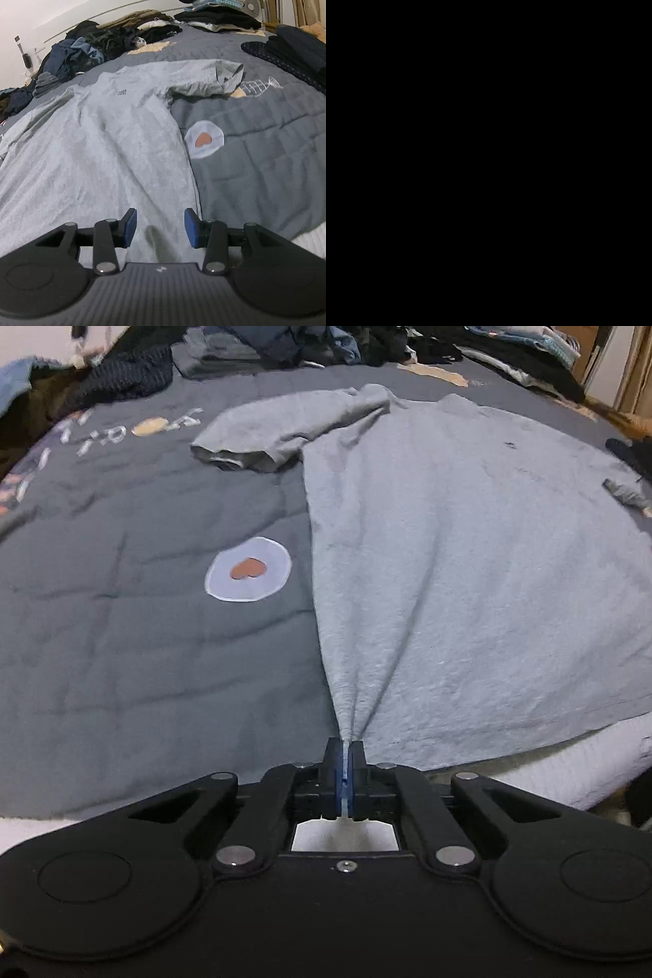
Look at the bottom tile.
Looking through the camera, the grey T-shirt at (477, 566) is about 0.278 meters away.
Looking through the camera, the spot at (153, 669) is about 0.225 meters away.
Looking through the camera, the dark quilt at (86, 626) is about 0.240 meters away.
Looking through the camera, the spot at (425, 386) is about 0.642 meters away.
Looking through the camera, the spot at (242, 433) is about 0.361 meters away.
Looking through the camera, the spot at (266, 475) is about 0.356 meters away.
